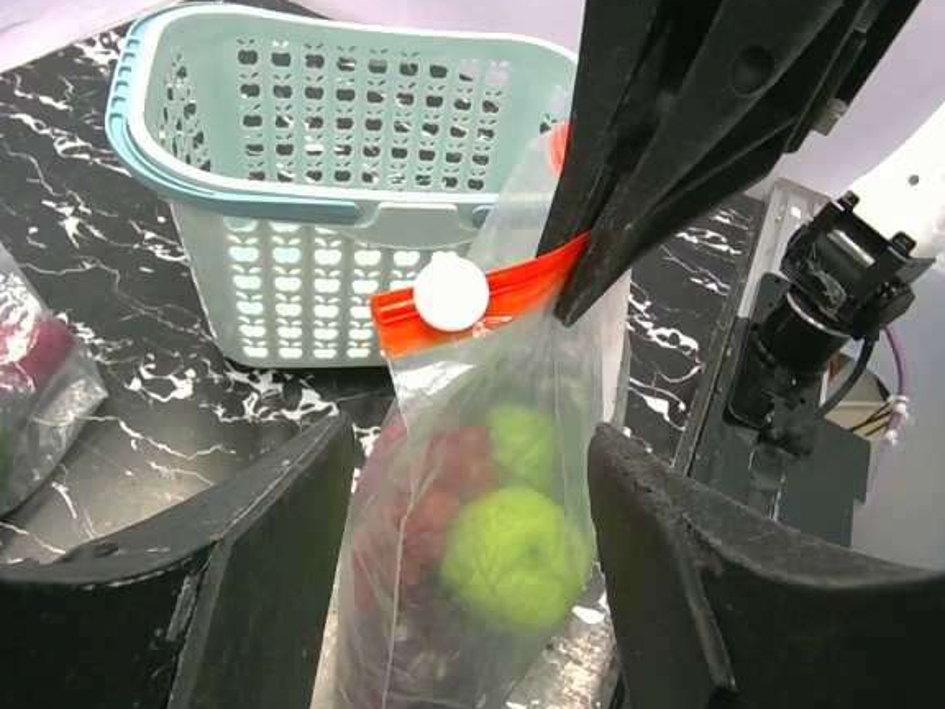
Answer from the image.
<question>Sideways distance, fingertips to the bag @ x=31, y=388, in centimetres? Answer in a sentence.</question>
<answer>To line the gripper up with the bag @ x=31, y=388, it needs to move 24.6 centimetres left.</answer>
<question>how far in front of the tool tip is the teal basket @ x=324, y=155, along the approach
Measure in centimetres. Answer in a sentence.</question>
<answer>In the pointing direction, the distance still to close between the jaws and the teal basket @ x=324, y=155 is 35.4 centimetres.</answer>
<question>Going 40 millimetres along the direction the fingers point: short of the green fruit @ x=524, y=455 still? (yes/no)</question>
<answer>no</answer>
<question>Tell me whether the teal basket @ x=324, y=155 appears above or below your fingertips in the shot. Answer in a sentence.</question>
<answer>In the shot, the teal basket @ x=324, y=155 is above the fingertips.</answer>
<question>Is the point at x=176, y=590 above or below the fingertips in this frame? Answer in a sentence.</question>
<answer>In the frame, the point at x=176, y=590 is below the fingertips.</answer>
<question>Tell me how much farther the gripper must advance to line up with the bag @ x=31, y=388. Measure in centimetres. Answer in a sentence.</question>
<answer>In the gripper's forward direction, the gap from the tips to the bag @ x=31, y=388 measures 13.0 centimetres.</answer>
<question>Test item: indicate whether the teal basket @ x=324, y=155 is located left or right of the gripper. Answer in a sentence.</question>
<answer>Relative to the end effector, the teal basket @ x=324, y=155 falls on the left.</answer>
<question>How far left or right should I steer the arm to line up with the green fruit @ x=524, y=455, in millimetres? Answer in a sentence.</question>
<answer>The horizontal offset in the image from the tool tip to the green fruit @ x=524, y=455 is 16 millimetres right.</answer>
